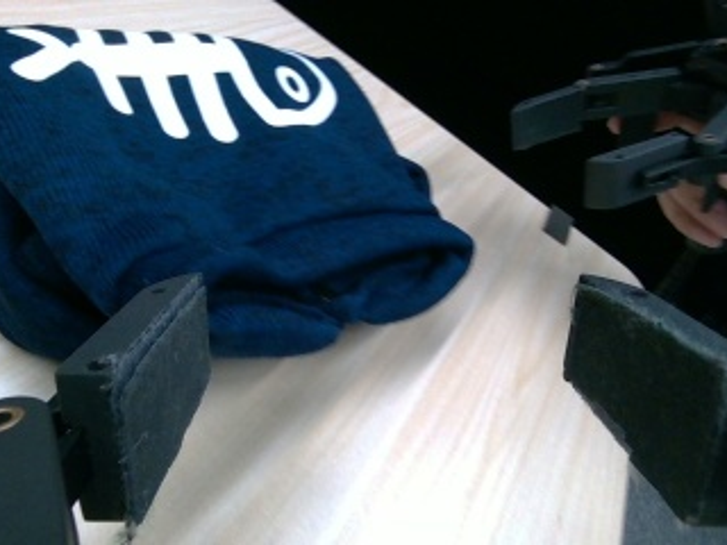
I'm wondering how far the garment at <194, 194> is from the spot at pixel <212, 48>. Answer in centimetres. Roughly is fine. 8 centimetres.
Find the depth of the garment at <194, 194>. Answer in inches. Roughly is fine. 7 inches.
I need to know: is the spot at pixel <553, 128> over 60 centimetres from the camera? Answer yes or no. No.
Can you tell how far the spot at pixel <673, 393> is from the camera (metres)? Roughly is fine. 0.07 metres.
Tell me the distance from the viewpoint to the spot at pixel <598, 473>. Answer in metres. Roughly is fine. 0.24 metres.
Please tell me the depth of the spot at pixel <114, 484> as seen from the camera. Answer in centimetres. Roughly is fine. 7 centimetres.
